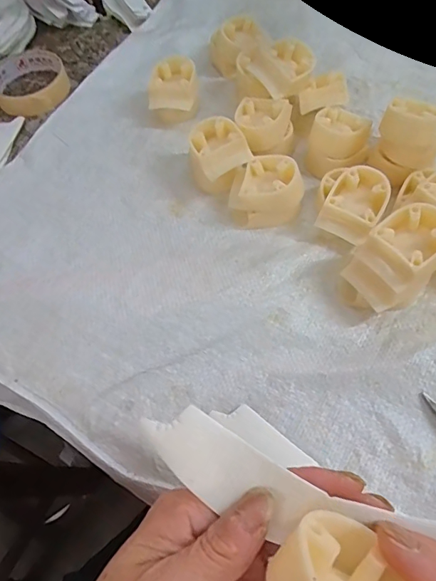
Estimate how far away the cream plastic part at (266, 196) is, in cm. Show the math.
Edge pixels: (229, 191), (304, 191)
True size ≈ 6.5 cm
Size in pixels = 304 - 229 = 75 px
Focal length ≈ 440 px
Depth = focal length * true size / size in pixels = 440 * 6.5 / 75 = 38.1 cm
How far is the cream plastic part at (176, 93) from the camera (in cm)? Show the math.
Edge pixels: (173, 55), (173, 122)
True size ≈ 7.0 cm
Size in pixels = 122 - 55 = 67 px
Depth = focal length * true size / size in pixels = 440 * 7.0 / 67 = 46.0 cm
